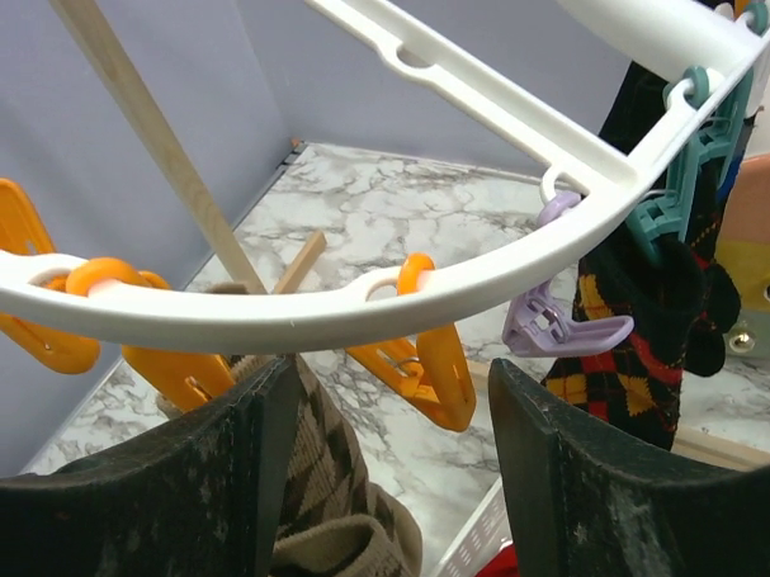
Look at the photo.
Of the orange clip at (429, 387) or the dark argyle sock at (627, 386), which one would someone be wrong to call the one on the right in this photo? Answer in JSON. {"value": "the orange clip"}
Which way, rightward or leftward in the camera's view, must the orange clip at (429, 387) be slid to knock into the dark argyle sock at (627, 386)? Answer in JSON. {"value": "rightward"}
